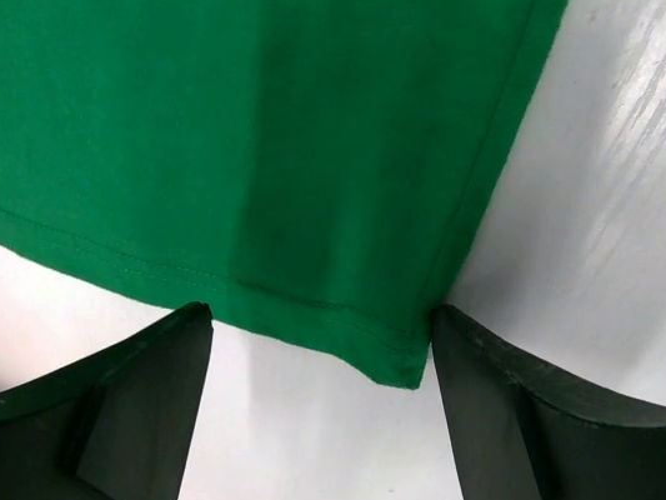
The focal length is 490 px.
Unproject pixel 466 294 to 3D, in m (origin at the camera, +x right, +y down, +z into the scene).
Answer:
(0.039, 0.013, 0.141)

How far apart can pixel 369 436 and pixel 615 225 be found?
0.392 feet

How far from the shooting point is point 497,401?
3.57 inches

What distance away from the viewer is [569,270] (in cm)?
12.7

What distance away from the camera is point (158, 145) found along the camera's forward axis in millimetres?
143

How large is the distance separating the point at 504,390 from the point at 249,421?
0.147 meters

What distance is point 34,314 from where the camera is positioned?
0.707 ft

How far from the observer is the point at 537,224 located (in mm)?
123

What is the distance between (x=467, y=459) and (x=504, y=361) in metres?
0.035

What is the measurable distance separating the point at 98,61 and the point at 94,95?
11 mm

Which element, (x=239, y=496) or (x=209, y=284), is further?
(x=239, y=496)

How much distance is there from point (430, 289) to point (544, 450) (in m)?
0.073

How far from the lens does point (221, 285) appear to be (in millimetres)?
166

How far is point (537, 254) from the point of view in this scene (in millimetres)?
127

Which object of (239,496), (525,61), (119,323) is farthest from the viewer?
(239,496)

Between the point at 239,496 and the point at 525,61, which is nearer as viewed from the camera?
the point at 525,61

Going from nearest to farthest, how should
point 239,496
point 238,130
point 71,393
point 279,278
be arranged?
point 71,393, point 238,130, point 279,278, point 239,496

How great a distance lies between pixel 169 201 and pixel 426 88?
3.36 inches

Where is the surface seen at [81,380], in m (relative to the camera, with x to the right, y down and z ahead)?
(-0.044, 0.023, 0.086)

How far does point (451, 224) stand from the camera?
12.9cm

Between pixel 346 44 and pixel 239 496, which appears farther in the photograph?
pixel 239 496

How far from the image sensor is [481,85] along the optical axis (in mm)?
110

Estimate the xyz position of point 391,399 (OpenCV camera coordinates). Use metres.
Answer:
(0.021, 0.053, 0.173)
